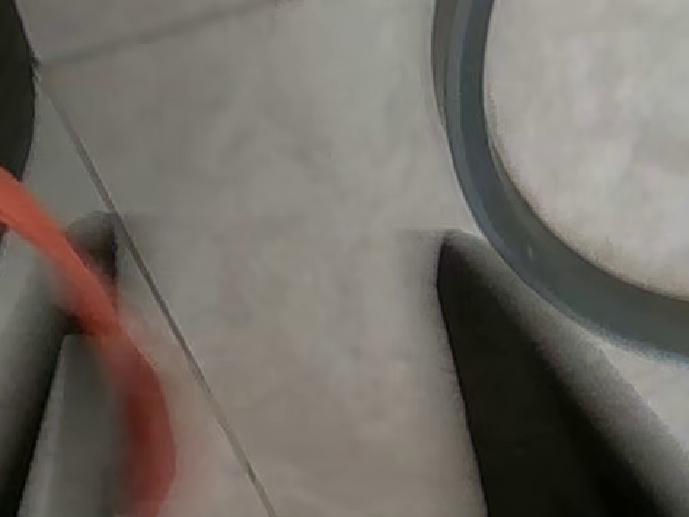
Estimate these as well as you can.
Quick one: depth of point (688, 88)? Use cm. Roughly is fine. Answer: 29
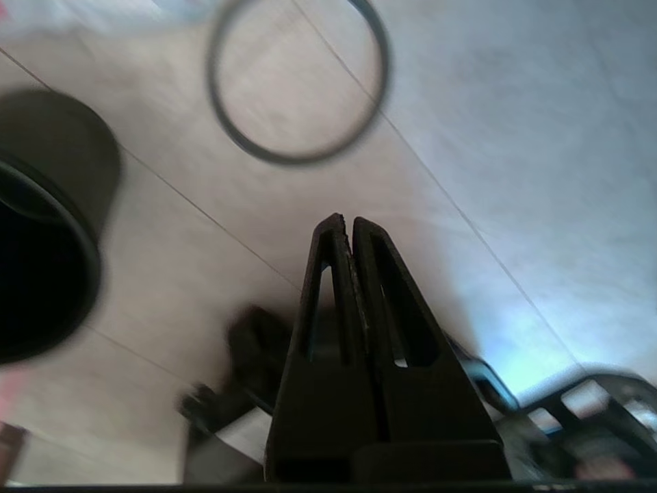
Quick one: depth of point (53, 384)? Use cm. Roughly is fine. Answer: 80
